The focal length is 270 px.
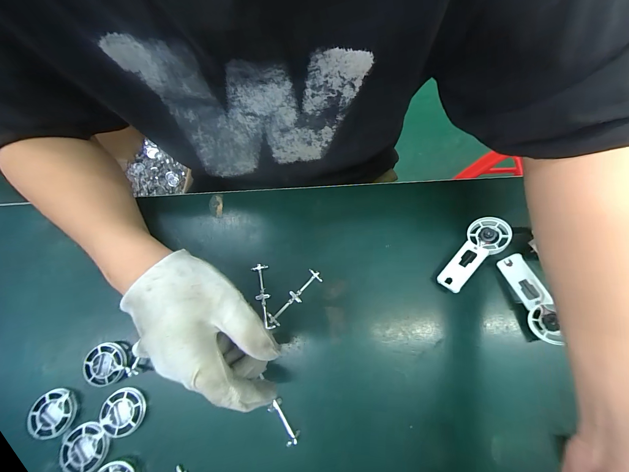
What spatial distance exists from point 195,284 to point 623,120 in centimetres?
32.5

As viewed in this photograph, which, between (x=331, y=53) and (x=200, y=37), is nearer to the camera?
(x=200, y=37)

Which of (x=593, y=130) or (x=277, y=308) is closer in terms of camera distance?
(x=593, y=130)

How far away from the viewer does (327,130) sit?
13.36 inches

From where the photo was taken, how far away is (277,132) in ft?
1.117

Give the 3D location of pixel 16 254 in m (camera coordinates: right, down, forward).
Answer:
(-0.292, 0.018, 0.261)

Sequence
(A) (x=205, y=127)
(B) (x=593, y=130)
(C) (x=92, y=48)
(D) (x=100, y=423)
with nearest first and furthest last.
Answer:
(B) (x=593, y=130) < (C) (x=92, y=48) < (D) (x=100, y=423) < (A) (x=205, y=127)

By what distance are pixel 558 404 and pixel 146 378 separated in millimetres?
416

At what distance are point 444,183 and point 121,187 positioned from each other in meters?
0.373

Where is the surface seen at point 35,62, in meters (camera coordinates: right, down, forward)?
(-0.222, -0.138, 0.212)

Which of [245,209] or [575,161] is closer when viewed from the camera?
[575,161]

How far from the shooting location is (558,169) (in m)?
0.216

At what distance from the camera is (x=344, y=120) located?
31.9 centimetres

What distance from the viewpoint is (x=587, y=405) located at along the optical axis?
17.5cm

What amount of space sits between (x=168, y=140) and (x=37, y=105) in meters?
0.109

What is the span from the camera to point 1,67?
0.207 m

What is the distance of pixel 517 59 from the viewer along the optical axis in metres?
0.182

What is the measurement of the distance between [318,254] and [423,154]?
1.180 metres

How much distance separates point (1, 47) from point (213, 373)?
28.8 cm

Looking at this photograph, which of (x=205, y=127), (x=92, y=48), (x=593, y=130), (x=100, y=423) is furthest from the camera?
(x=205, y=127)

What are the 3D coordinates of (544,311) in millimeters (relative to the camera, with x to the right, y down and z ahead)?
(235, 77, 272)

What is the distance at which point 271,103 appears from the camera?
31.1 centimetres

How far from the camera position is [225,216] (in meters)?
0.316
